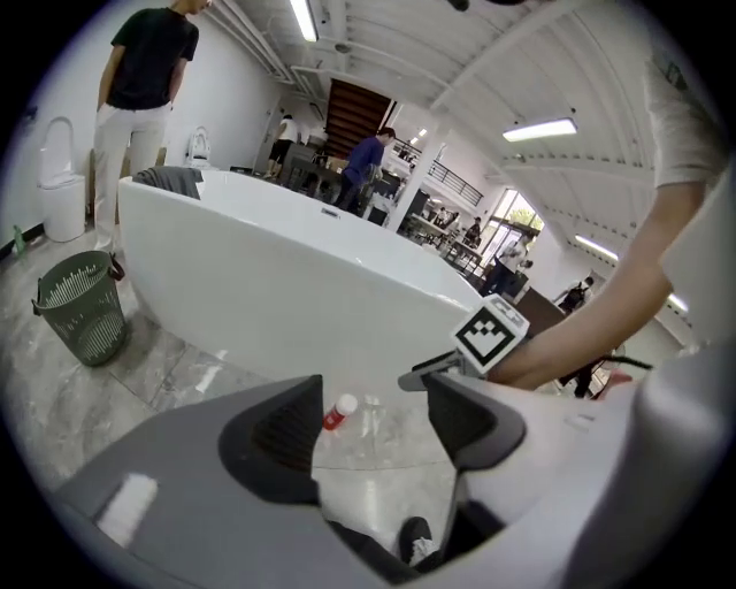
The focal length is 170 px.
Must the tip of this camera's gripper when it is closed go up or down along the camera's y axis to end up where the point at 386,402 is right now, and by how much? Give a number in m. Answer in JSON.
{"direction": "down", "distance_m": 0.407}

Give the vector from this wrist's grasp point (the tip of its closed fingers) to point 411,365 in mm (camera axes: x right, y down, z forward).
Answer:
(118, 176, 407)

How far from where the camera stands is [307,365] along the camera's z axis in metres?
0.51

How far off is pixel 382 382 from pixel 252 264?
21.05 inches

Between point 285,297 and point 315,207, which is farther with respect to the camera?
point 315,207

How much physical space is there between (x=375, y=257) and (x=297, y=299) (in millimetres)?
676

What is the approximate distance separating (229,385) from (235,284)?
40.0 centimetres

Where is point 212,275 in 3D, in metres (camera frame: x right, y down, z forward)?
(-0.393, -0.043, 0.340)

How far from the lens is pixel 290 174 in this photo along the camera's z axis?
237.0 centimetres

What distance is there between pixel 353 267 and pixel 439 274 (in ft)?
2.35

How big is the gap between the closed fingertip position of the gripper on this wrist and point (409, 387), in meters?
0.18

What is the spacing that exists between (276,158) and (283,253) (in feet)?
12.71

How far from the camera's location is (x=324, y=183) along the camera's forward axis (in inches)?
111.99

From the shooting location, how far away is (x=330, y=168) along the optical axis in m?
2.61

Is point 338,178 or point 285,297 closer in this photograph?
point 285,297

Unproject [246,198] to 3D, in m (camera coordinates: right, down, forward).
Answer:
(-0.692, -0.525, 0.774)

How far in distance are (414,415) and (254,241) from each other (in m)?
0.89

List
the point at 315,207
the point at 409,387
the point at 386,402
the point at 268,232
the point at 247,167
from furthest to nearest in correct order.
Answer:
the point at 247,167
the point at 315,207
the point at 386,402
the point at 268,232
the point at 409,387

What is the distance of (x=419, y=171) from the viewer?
2.76 m

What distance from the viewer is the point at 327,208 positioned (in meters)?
0.87

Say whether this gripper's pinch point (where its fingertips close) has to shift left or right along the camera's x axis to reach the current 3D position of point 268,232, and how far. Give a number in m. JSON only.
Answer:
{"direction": "left", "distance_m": 0.209}

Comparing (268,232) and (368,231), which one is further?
(368,231)

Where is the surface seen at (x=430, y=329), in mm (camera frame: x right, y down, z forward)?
(156, 97, 437)

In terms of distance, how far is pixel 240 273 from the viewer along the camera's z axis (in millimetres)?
342

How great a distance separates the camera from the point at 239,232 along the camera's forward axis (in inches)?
11.66

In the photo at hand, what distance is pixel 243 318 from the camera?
1.338ft

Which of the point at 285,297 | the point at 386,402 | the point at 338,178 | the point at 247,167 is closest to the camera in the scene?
the point at 285,297
